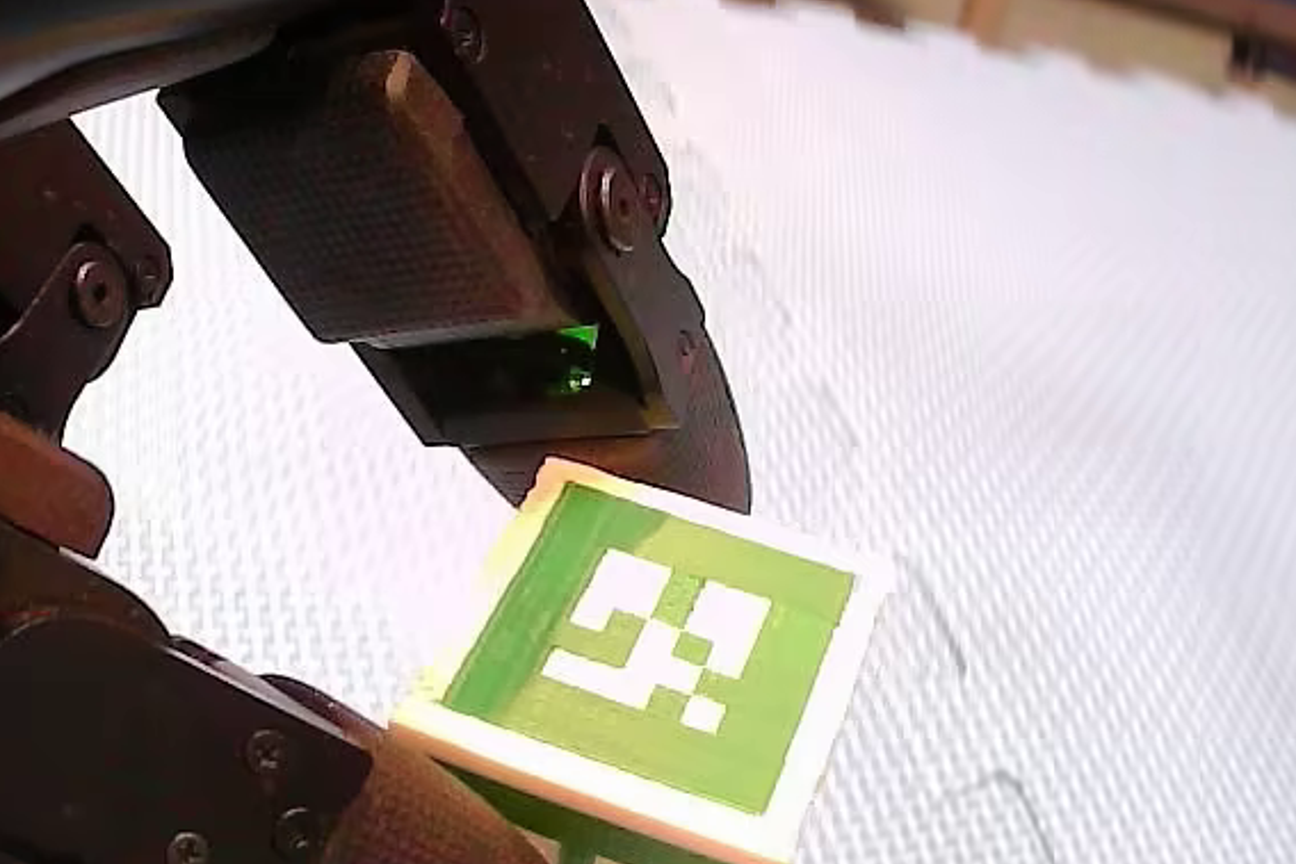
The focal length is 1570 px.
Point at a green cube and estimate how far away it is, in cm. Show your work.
Location: (644, 689)
Edge pixels: (453, 652), (816, 788)
Span in pixels = sqrt((816 - 453)**2 + (788 - 652)**2) = 388 px
Physical span ~ 3.0 cm
Distance from the camera = focal length * physical span / span in pixels = 1570 * 3.0 / 388 = 12.1 cm
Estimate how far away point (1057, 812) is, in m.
0.259
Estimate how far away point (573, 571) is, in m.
0.127
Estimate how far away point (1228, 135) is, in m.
0.562
